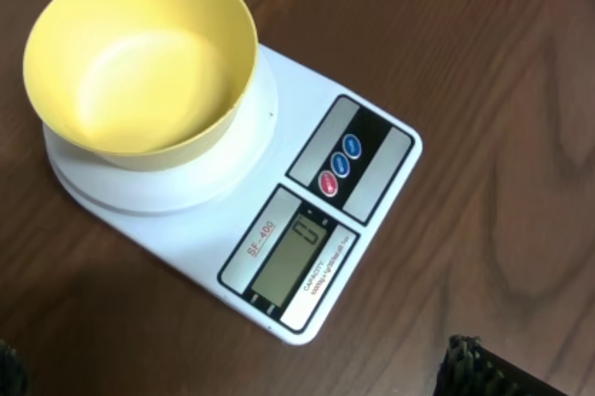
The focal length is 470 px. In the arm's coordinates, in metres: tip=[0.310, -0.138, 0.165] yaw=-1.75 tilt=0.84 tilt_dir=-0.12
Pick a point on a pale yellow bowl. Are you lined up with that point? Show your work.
Pale yellow bowl: pixel (140, 50)
Where the gripper would land if it went straight down: (252, 385)
Error right in the image ~ -0.065 m
Error up in the image ~ 0.188 m
Image right, in the arm's axes = (cos(yaw), sin(yaw)) = (cos(-1.75), sin(-1.75)) = (-0.178, -0.984)
Image up, in the arm's axes = (-sin(yaw), cos(yaw)) = (0.984, -0.178)
Move = error right * image right + error up * image up = -0.065 * (-0.178, -0.984) + 0.188 * (0.984, -0.178) = (0.197, 0.030) m
Target = tip + move = (0.310, -0.138) + (0.197, 0.030) = (0.507, -0.108) m
Length of the move = sqrt(0.197**2 + 0.030**2) = 0.199 m
Lined up (within 0.02 m)? 0.199 >= 0.02, so no
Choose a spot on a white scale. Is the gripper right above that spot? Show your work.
White scale: pixel (257, 218)
Where the gripper would land if it went straight down: (252, 385)
Error right in the image ~ 0.004 m
Error up in the image ~ 0.089 m
Image right, in the arm's axes = (cos(yaw), sin(yaw)) = (cos(-1.75), sin(-1.75)) = (-0.178, -0.984)
Image up, in the arm's axes = (-sin(yaw), cos(yaw)) = (0.984, -0.178)
Move = error right * image right + error up * image up = 0.004 * (-0.178, -0.984) + 0.089 * (0.984, -0.178) = (0.087, -0.020) m
Target = tip + move = (0.310, -0.138) + (0.087, -0.020) = (0.397, -0.158) m
Length of the move = sqrt(0.087**2 + (-0.020)**2) = 0.089 m
Lined up (within 0.02 m)? 0.089 >= 0.02, so no
